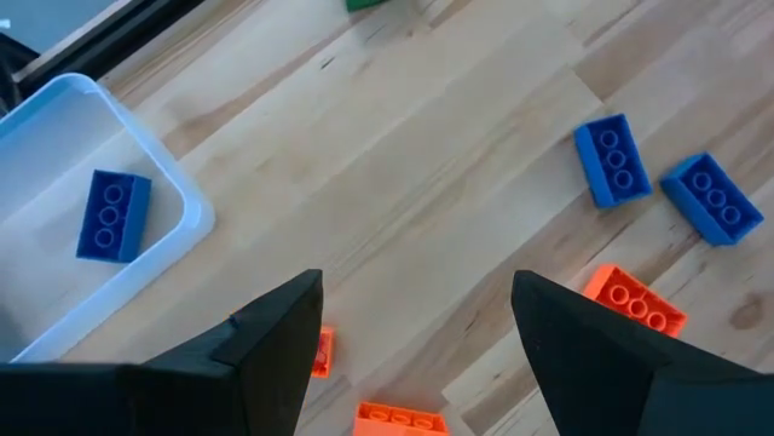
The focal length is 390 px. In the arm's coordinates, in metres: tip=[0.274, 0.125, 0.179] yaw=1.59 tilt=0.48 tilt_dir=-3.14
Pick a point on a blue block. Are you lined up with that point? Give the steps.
Blue block: pixel (699, 188)
Going straight down, the gripper lands at: (402, 280)
Gap right in the picture ~ 0.220 m
Gap up in the picture ~ 0.067 m
Picture right, in the arm's axes = (cos(yaw), sin(yaw)) = (cos(1.59), sin(1.59)) = (-0.019, 1.000)
Picture up, in the arm's axes = (-sin(yaw), cos(yaw)) = (-1.000, -0.019)
Move = gap right * picture right + gap up * picture up = 0.220 * (-0.019, 1.000) + 0.067 * (-1.000, -0.019) = (-0.071, 0.219) m
Goal = tip + move = (0.274, 0.125) + (-0.071, 0.219) = (0.203, 0.344) m
Distance to move = sqrt((-0.071)**2 + 0.219**2) = 0.230 m
Lined up (within 0.02 m)? 0.230 >= 0.02, so no
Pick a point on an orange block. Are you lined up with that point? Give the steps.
Orange block: pixel (613, 290)
Going straight down, the gripper lands at: (402, 280)
Gap right in the picture ~ 0.154 m
Gap up in the picture ~ -0.007 m
Picture right, in the arm's axes = (cos(yaw), sin(yaw)) = (cos(1.59), sin(1.59)) = (-0.019, 1.000)
Picture up, in the arm's axes = (-sin(yaw), cos(yaw)) = (-1.000, -0.019)
Move = gap right * picture right + gap up * picture up = 0.154 * (-0.019, 1.000) + (-0.007) * (-1.000, -0.019) = (0.004, 0.154) m
Goal = tip + move = (0.274, 0.125) + (0.004, 0.154) = (0.278, 0.279) m
Distance to move = sqrt(0.004**2 + 0.154**2) = 0.154 m
Lined up (within 0.02 m)? 0.154 >= 0.02, so no
